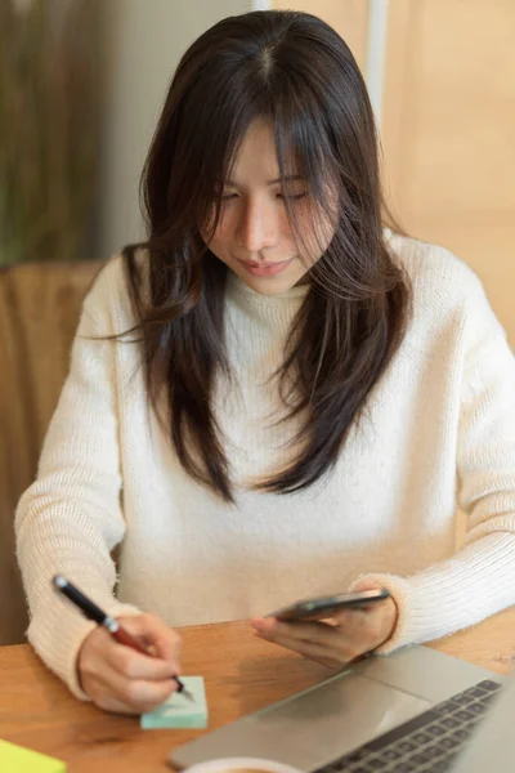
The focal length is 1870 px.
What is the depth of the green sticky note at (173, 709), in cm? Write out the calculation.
Edges: (140, 719), (208, 719)
Real size: about 4.9 cm
Size in the image = 208 - 140 = 68 px
Depth = focal length * real size / size in the image = 1870 * 4.9 / 68 = 134.8 cm
